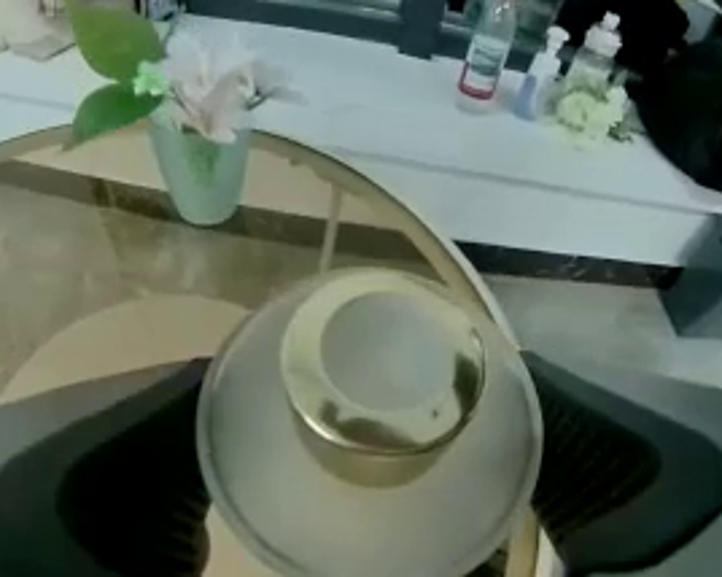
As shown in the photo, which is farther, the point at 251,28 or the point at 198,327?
the point at 251,28

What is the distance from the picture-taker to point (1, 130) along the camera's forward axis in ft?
2.357

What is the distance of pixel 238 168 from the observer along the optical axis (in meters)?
0.298

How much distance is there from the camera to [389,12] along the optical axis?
2.555 ft

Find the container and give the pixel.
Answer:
[370,411]

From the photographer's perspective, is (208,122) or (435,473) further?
(208,122)

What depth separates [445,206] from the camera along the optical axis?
0.792m

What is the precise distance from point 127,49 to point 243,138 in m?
0.105

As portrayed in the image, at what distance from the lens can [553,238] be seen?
33.04 inches

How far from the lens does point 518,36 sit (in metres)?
0.829

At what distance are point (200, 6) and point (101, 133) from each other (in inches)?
29.44

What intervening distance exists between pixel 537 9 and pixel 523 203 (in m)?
0.514

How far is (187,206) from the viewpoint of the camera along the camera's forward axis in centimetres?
31.8

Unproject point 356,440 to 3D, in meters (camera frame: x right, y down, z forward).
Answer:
(-0.001, 0.030, 0.081)

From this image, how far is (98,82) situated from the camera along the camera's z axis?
2.001ft

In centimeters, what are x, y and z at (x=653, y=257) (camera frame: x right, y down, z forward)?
(70.6, -3.8, 87.0)

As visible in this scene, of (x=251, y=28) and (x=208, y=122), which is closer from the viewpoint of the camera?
(x=208, y=122)

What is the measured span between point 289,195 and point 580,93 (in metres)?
0.573
